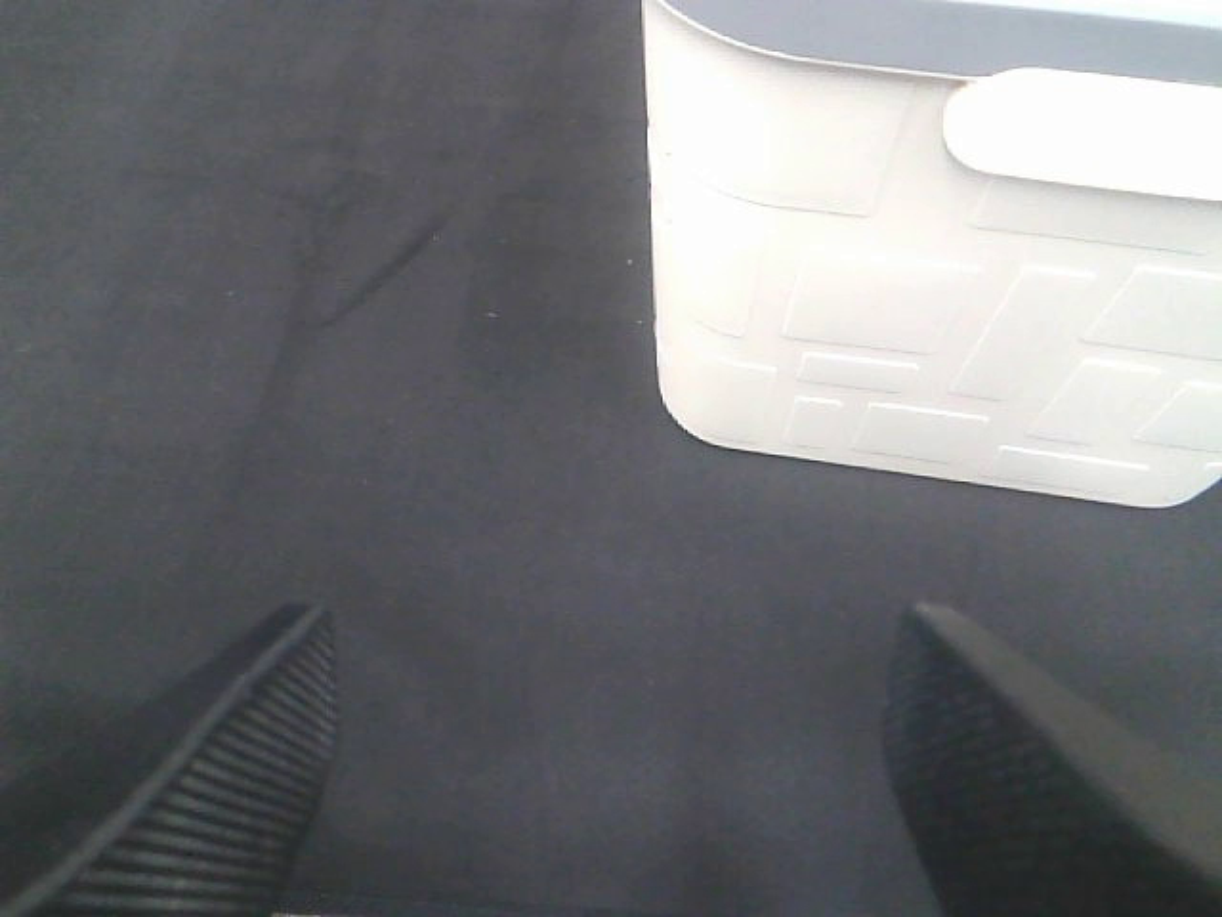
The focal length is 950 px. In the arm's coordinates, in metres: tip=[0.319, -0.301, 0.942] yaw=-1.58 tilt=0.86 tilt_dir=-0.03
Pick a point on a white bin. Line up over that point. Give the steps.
White bin: pixel (934, 247)
Where the gripper would land: (582, 837)
Gap right in the image ≈ 0.089 m
Gap up in the image ≈ 0.130 m
Image right, in the arm's axes = (cos(yaw), sin(yaw)) = (cos(-1.58), sin(-1.58)) = (-0.009, -1.000)
Image up, in the arm's axes = (-sin(yaw), cos(yaw)) = (1.000, -0.009)
Move = gap right × image right + gap up × image up = 0.089 × (-0.009, -1.000) + 0.130 × (1.000, -0.009) = (0.129, -0.090) m
New position = tip + move = (0.319, -0.301) + (0.129, -0.090) = (0.448, -0.391) m
Distance to move = √(0.129² + (-0.090)²) = 0.157 m
Lined up before the move (within 0.02 m)? 0.157 ≥ 0.02, so no
